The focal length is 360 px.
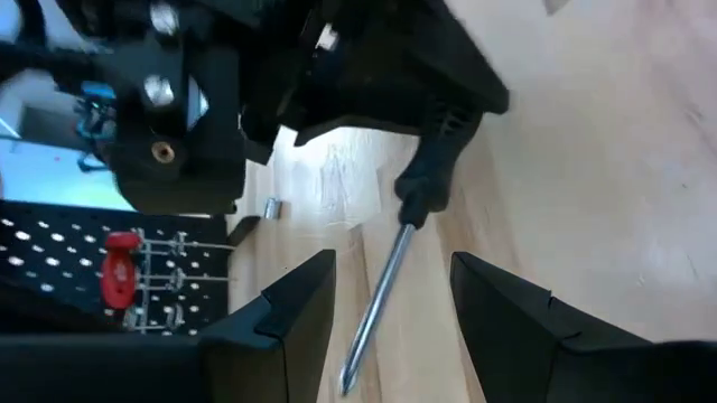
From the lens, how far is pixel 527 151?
171 millimetres

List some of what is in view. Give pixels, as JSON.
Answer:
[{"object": "bare metal shaft", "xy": [381, 292]}]

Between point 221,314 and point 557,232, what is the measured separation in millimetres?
372

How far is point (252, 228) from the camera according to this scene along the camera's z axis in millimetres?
475

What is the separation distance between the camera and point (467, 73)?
12.5 cm

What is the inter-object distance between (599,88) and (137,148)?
16.7cm

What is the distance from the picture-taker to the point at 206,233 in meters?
0.42

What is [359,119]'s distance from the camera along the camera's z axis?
0.16 meters

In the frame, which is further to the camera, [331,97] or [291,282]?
[331,97]

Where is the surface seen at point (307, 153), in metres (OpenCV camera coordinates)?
(-0.055, -0.052, 0.369)

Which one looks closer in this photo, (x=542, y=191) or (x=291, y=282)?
(x=291, y=282)

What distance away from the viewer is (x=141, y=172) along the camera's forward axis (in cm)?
8.6

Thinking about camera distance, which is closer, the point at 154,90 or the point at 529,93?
the point at 154,90

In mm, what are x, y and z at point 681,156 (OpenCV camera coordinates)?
(110, -17, 123)

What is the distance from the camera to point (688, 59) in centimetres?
12.5

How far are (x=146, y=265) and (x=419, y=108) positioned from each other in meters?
0.34

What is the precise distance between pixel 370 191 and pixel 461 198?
0.09 m

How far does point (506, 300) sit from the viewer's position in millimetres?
72
